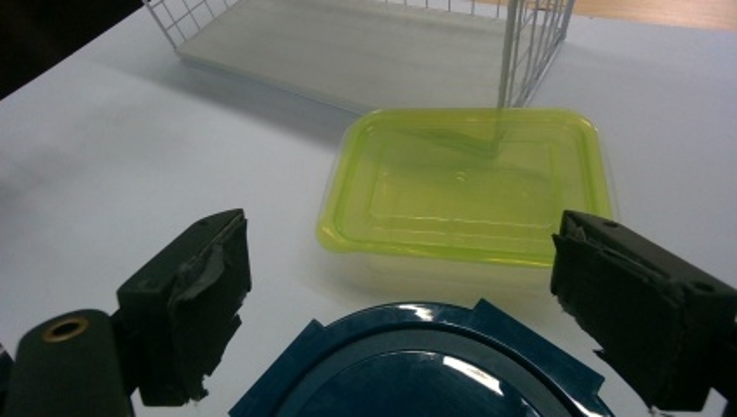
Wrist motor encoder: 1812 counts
From this vantage point, how far off is pixel x=395, y=339? Roughly is fine. Don't use digits.
sixteen centimetres
So how far away from us is the green lid at x=470, y=186 in this picture? Roughly is fine. Don't use digits.
twenty-two centimetres
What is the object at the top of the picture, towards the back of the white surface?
A white wire basket
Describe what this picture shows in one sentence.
Two dark gripper fingers reach over a white surface holding a plastic container with a yellow-green lid, a shiny dark blue item and a white wire basket.
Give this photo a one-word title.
Tabletop
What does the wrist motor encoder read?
The wrist motor encoder reads 1812 counts.
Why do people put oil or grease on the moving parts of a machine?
It reduces friction, so the parts move smoothly and wear out more slowly.
